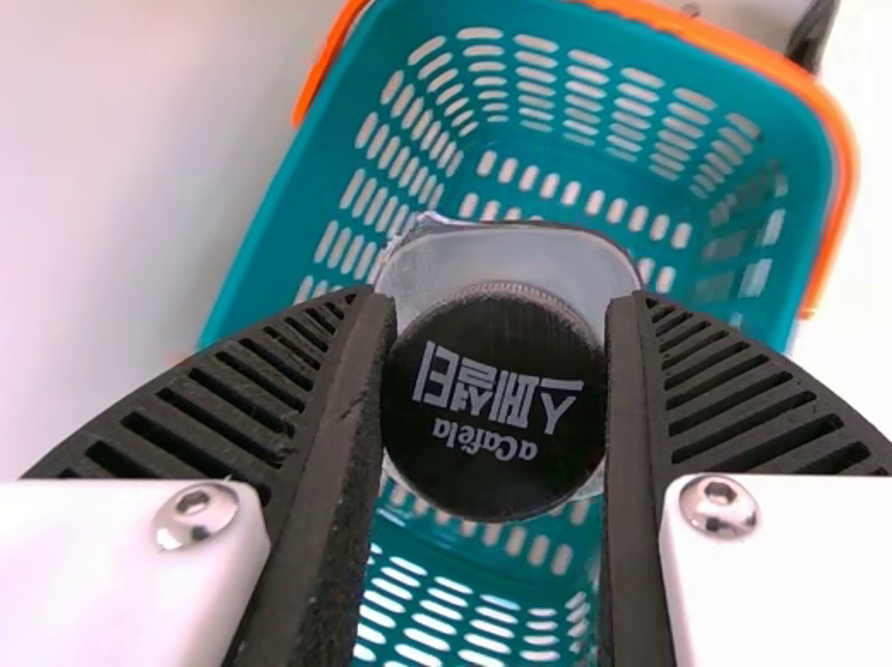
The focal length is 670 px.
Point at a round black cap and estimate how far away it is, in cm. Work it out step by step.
Location: (495, 377)
Edges: (493, 283), (493, 520)
Size in pixels = 520 - 283 = 237 px
Actual size: about 4.0 cm
Depth = focal length * actual size / size in pixels = 670 * 4.0 / 237 = 11.3 cm
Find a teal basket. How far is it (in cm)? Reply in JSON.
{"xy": [475, 98], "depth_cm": 47.7}
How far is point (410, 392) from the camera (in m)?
0.11
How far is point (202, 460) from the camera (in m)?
0.08
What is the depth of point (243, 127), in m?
0.41
